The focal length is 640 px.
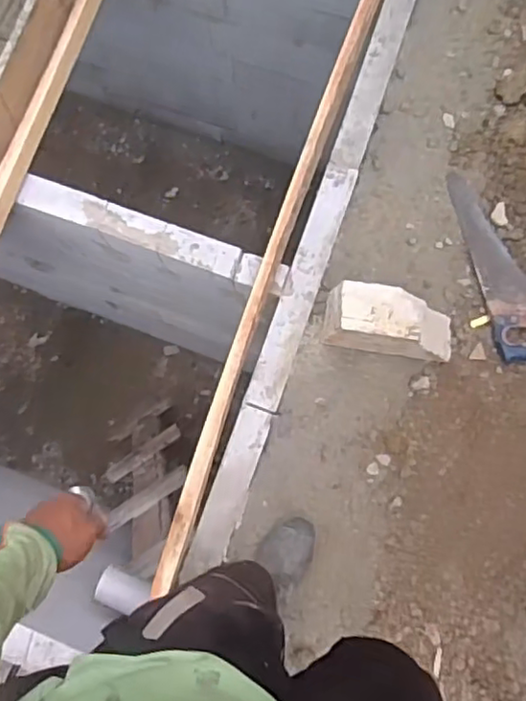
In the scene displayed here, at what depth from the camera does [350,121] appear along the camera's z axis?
1.44 m

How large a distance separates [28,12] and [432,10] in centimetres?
92.0

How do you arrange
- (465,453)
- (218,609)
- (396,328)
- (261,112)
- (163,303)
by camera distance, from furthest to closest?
(261,112) > (163,303) > (465,453) > (396,328) > (218,609)

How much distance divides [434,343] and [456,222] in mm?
311

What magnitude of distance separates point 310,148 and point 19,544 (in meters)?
1.07

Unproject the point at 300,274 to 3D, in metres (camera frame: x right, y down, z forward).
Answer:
(0.082, -0.168, 1.401)

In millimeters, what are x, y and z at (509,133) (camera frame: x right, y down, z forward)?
(558, -492, 1441)

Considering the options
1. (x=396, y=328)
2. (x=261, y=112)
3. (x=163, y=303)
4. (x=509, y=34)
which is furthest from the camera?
(x=261, y=112)

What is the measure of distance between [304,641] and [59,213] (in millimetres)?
1053

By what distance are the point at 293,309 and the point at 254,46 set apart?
3.965 feet

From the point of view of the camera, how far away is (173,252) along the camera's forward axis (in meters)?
1.41

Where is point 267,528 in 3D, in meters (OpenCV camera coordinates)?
(0.010, 0.361, 1.313)

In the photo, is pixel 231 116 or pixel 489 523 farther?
pixel 231 116

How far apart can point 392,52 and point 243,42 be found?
2.765 feet

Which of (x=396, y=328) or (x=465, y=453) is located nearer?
(x=396, y=328)

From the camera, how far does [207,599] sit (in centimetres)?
65.4

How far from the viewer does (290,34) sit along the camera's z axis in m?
1.98

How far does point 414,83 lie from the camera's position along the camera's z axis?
146.9 cm

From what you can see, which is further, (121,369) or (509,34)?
(121,369)

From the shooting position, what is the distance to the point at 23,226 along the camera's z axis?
2035mm

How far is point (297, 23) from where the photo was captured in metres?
1.91

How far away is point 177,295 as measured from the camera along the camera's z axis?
2186 mm

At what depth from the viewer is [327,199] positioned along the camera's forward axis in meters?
1.42
